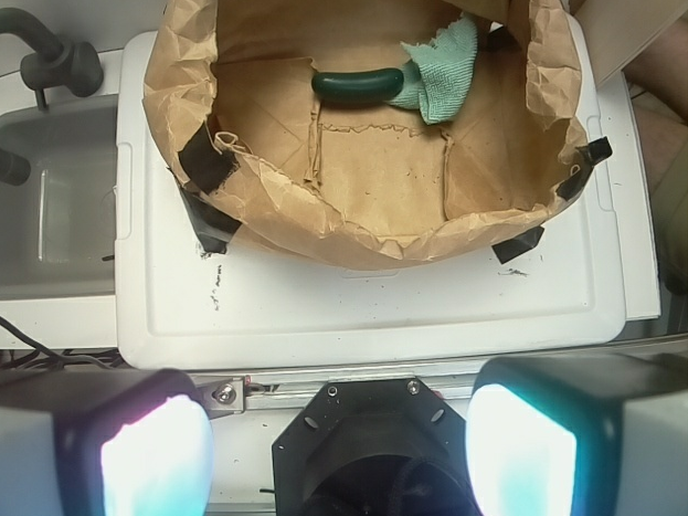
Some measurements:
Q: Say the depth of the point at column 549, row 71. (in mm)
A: 208 millimeters
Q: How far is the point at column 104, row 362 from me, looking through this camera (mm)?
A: 291 millimeters
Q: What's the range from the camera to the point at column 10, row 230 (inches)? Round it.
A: 12 inches
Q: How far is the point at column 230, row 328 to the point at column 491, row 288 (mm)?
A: 211 millimeters
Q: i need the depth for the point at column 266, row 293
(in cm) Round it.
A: 29 centimeters
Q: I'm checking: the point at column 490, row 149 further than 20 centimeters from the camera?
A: yep
